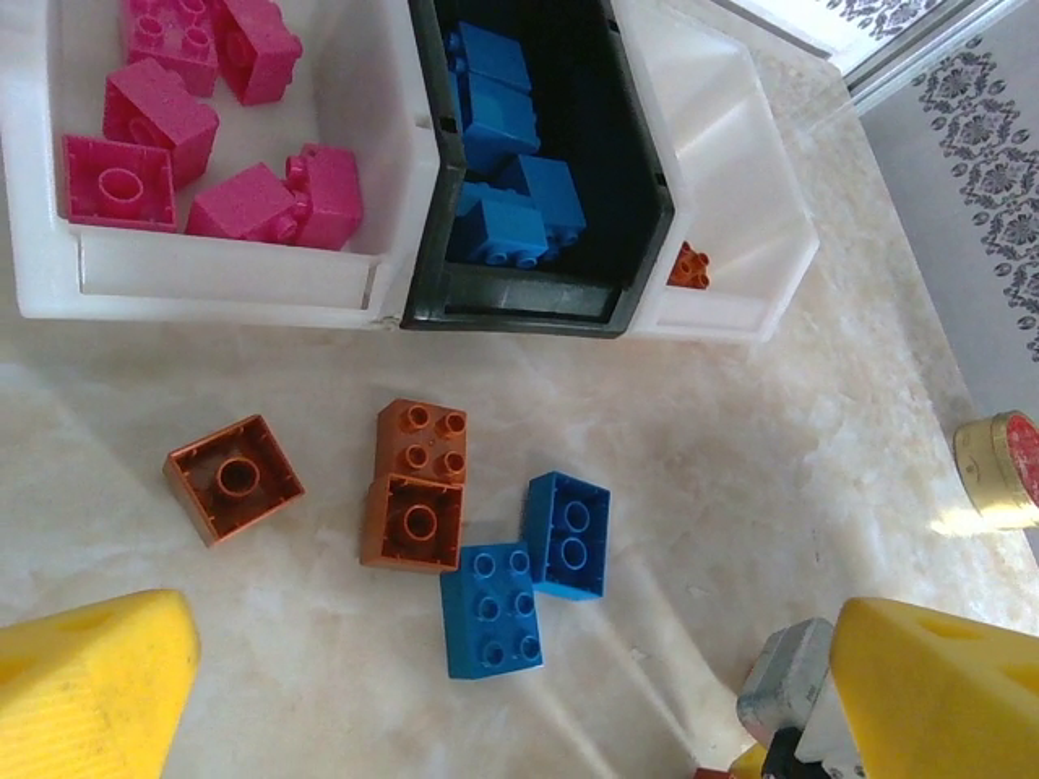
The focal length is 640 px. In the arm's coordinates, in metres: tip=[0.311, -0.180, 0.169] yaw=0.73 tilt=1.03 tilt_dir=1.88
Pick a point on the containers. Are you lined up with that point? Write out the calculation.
Containers: at (211, 301)
Spot straight below the gripper: (251, 662)
Gap right in the picture ≈ -0.041 m
Gap up in the picture ≈ 0.108 m
Picture right, in the arm's axes = (cos(yaw), sin(yaw)) = (cos(0.73), sin(0.73)) = (0.745, 0.667)
Picture up, in the arm's axes = (-sin(yaw), cos(yaw)) = (-0.667, 0.745)
Move = gap right × picture right + gap up × picture up = -0.041 × (0.745, 0.667) + 0.108 × (-0.667, 0.745) = (-0.103, 0.053) m
New position = tip + move = (0.311, -0.180) + (-0.103, 0.053) = (0.208, -0.127) m
Length of the move = √((-0.103)² + 0.053²) = 0.116 m
Lined up (within 0.02 m)? 0.116 ≥ 0.02, so no
